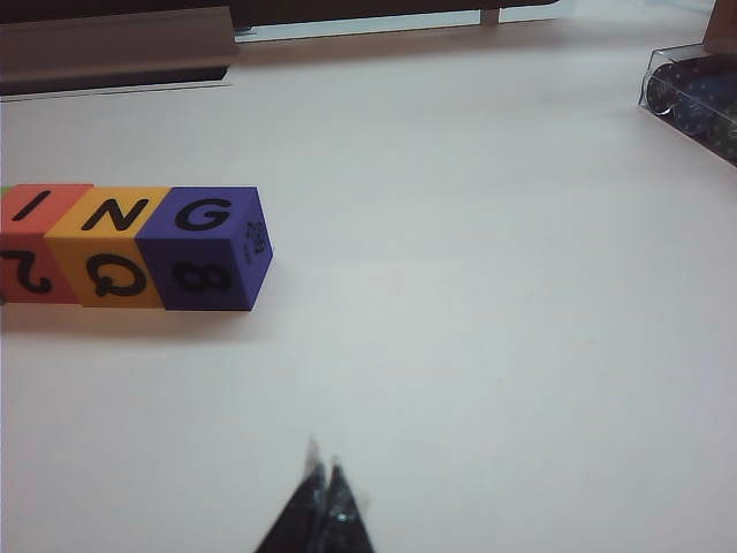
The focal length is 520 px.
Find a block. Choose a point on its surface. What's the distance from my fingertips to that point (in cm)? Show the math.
Where the fingertips would meet: pixel (326, 478), depth ≈ 9.6 cm
Block: pixel (205, 247), depth ≈ 26.7 cm
Ahead = object depth - fingertip depth = 26.7 - 9.6 = 17.1 cm
Right of the fingertips ≈ -7.7 cm
Down from the fingertips ≈ -5.1 cm
Straight-line distance = √(ahead² + right² + down²) = √(17.1² + (-7.7)² + (-5.1)²) = 19.4 cm
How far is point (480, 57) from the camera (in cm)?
59.5
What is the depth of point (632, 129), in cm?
43.6
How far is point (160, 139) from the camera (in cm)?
48.1
